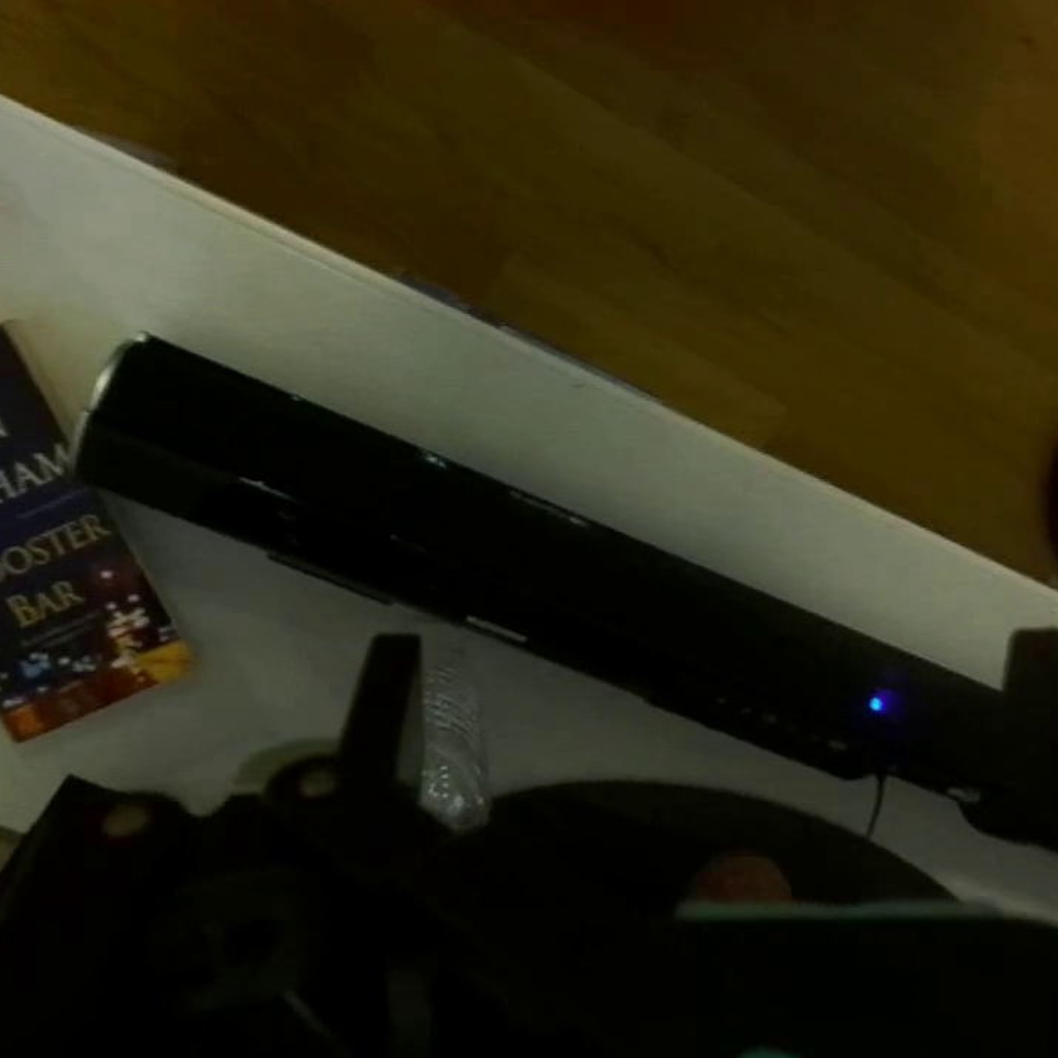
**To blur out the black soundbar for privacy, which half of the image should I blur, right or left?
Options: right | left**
left

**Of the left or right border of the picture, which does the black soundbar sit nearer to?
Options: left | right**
left

